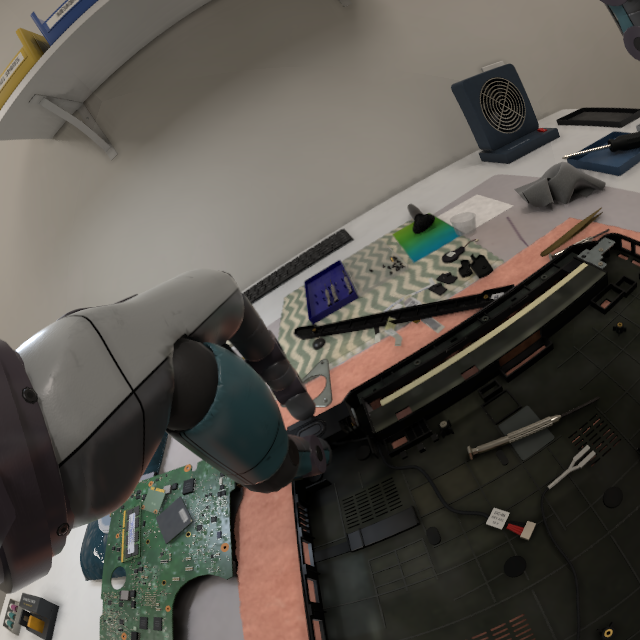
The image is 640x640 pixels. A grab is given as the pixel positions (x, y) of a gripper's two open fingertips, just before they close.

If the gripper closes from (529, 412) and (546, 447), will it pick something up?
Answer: Yes

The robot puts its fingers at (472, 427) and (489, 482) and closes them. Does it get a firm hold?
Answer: Yes

